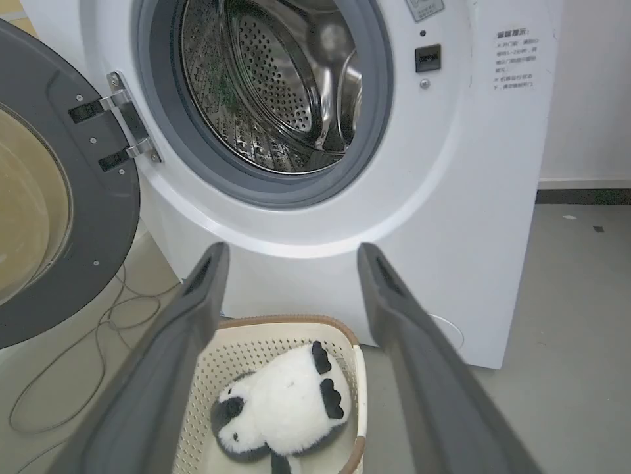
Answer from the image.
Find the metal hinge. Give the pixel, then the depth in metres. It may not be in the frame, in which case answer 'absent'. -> x=130, y=124, 0.458 m
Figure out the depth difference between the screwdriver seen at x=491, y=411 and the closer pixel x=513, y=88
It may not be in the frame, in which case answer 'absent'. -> absent
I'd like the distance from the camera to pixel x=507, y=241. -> roughly 0.375 m
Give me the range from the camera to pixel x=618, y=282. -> roughly 0.633 m
